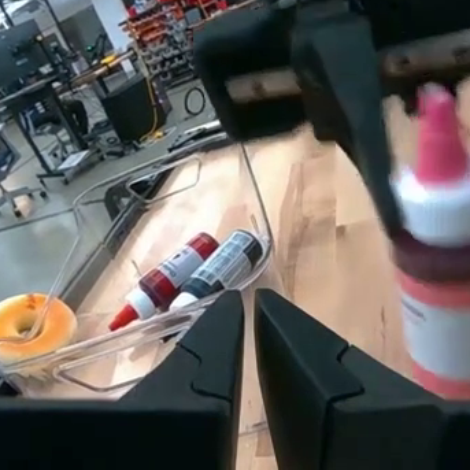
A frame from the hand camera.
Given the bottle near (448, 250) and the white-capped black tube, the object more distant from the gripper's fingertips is the white-capped black tube.
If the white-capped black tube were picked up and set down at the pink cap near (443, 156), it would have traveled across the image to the right.
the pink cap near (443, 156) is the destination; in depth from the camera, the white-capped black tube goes closer
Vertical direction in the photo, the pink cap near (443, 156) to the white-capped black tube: down.
